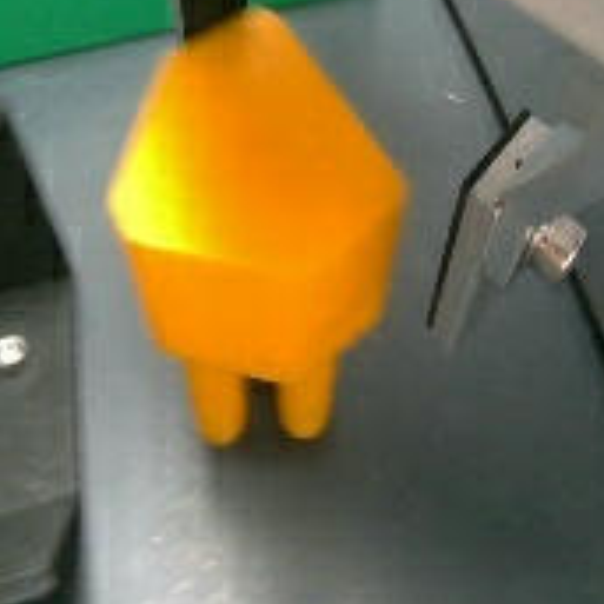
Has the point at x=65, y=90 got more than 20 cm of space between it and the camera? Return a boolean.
true
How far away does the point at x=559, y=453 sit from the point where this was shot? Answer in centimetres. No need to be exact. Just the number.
21
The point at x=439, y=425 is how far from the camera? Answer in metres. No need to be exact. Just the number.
0.21
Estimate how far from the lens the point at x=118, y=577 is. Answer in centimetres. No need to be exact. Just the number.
18
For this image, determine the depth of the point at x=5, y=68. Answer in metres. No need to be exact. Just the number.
0.28
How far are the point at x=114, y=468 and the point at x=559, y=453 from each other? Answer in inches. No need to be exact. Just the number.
6
